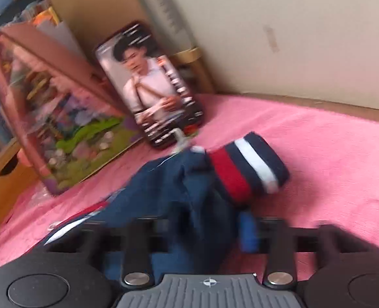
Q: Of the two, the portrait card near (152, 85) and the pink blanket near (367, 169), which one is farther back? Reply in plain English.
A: Of the portrait card near (152, 85) and the pink blanket near (367, 169), the camera is farther from the portrait card.
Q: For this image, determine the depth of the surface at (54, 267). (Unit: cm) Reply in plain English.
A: Relative to the camera, the surface at (54, 267) sits at a depth of 5.6 cm.
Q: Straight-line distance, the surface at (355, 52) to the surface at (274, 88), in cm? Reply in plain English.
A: The segment joining the surface at (355, 52) and the surface at (274, 88) has a length of 10.4 cm.
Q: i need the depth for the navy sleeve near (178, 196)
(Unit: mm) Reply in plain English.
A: The navy sleeve near (178, 196) appears at a camera distance of 129 mm.
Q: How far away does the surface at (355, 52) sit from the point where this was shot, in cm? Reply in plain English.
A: From where the picture was taken, the surface at (355, 52) is about 14.3 cm away.
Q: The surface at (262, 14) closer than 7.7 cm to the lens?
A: no
